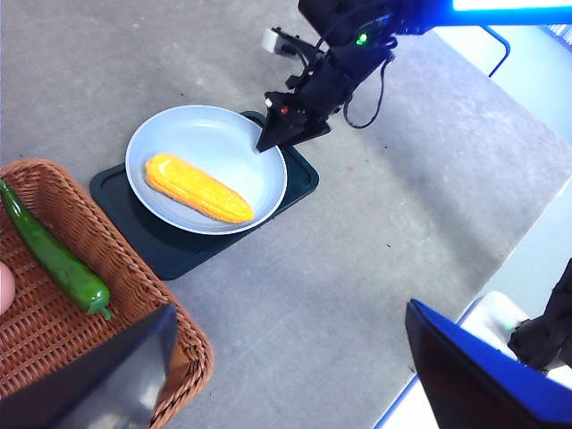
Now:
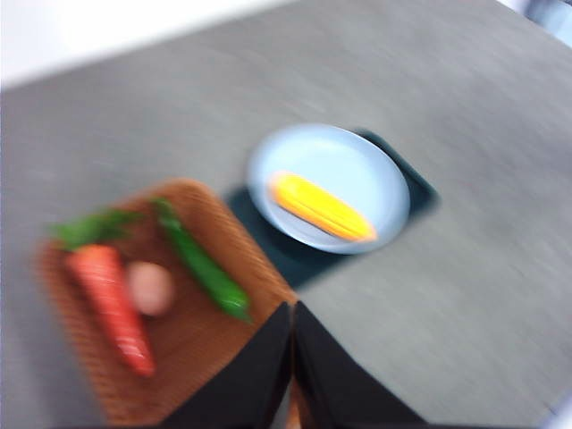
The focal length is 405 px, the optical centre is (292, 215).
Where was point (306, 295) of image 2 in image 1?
[180, 281]
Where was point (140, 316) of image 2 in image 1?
out of view
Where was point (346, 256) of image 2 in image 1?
[223, 237]
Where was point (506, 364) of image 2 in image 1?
[374, 331]
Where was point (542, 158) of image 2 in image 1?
[410, 139]
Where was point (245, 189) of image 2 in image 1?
[111, 169]
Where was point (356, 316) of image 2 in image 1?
[234, 299]
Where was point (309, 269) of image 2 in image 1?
[185, 253]
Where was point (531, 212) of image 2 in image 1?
[399, 189]
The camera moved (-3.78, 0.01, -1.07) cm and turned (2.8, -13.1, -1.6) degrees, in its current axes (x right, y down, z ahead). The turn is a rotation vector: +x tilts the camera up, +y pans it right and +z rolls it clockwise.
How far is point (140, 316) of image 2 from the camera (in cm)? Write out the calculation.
In image 1: out of view, so can't triangulate
Depth by eye ≈ 44.7 cm
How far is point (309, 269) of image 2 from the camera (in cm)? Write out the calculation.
In image 1: (185, 253)
Lens distortion: small
With the camera's turn undone = (185, 253) rotated by (-2.8, 13.1, 1.6) degrees = (278, 270)
Parallax in x = 278 - 309 = -31 px
Pixels from centre = 278 - 292 = -14 px
Depth = (focal length · move right - pixels from centre · move ahead) / parallax = (405 · (-3.78) - (-14) · (-1.07)) / (-31) = (-1530.9 - 14.98) / (-31) = -1545.88 / (-31) = 49.9 cm
